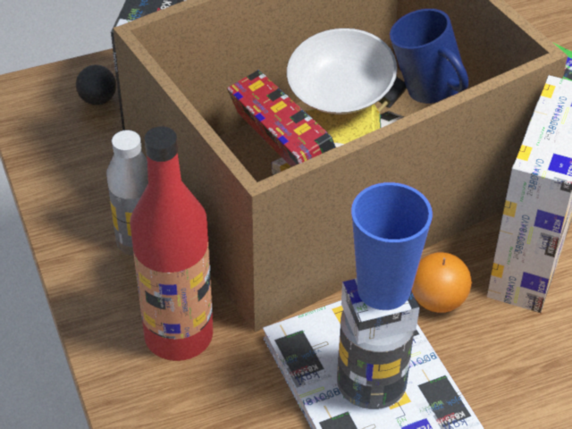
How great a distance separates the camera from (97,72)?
1624 millimetres

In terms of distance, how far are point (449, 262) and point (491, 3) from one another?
302 millimetres

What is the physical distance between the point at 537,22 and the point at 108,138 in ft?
2.024

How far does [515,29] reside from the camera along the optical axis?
1.438 meters

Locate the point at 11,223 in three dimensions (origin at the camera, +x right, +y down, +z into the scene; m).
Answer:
(-0.520, 0.018, 2.429)

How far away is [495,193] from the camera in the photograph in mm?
1504

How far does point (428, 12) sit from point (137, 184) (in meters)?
0.379

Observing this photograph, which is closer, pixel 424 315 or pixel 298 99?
pixel 424 315

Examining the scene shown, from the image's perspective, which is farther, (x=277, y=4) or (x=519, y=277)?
(x=277, y=4)

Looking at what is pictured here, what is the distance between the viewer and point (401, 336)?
1.254 meters

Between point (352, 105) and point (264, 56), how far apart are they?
165 mm

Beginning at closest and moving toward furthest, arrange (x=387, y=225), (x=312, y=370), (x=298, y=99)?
(x=387, y=225) < (x=312, y=370) < (x=298, y=99)

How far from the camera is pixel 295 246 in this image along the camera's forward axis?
53.09 inches

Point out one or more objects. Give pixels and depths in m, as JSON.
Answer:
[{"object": "mug", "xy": [431, 61], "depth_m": 1.412}]

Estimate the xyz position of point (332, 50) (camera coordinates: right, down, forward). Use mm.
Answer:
(54, -191, 1494)

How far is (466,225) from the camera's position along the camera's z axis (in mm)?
1517

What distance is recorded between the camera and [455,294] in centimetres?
139.6

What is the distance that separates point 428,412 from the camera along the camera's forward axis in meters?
1.326
